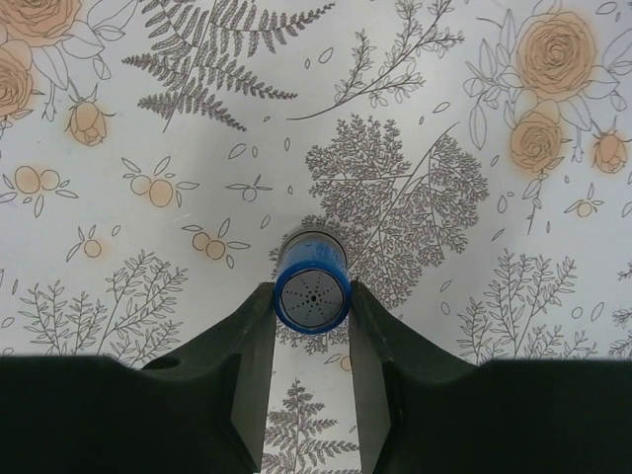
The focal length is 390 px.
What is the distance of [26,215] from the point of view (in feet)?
0.592

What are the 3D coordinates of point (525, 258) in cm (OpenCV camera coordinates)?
(10.8, 0.9, 19.9)

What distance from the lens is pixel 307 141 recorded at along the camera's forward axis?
18.3cm

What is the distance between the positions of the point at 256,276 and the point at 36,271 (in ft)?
0.347

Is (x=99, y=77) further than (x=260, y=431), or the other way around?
(x=99, y=77)

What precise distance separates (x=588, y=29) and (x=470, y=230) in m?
0.109

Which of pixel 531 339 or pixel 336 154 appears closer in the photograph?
pixel 336 154

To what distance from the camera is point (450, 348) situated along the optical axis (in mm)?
205

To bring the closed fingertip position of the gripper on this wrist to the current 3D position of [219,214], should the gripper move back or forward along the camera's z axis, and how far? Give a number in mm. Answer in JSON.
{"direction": "forward", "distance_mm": 37}

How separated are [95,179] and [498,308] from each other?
0.689ft

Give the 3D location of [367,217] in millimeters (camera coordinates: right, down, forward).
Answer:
(25, -12, 190)

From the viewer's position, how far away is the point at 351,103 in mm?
181

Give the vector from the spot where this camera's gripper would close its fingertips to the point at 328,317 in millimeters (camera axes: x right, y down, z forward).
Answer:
(5, 7, -16)

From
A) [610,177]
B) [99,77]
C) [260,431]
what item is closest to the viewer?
[260,431]

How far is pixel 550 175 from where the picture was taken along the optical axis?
0.192 m

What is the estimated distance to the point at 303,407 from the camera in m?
0.205

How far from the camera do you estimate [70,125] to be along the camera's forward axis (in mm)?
175

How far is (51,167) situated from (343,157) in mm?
136

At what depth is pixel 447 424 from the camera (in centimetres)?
4.0

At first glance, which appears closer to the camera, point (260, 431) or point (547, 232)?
point (260, 431)

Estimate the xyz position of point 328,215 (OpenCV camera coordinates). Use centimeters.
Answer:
(0.6, -1.2, 18.9)

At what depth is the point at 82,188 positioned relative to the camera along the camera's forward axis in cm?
18.0

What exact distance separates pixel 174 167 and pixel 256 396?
0.419 ft

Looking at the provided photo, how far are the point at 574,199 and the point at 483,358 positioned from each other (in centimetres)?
9.5

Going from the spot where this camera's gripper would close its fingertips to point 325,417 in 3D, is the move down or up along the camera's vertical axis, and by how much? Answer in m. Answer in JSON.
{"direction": "down", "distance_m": 0.075}

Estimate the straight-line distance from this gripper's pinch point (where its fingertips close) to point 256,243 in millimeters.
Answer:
52

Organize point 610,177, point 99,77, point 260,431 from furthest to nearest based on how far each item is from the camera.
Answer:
point 610,177, point 99,77, point 260,431
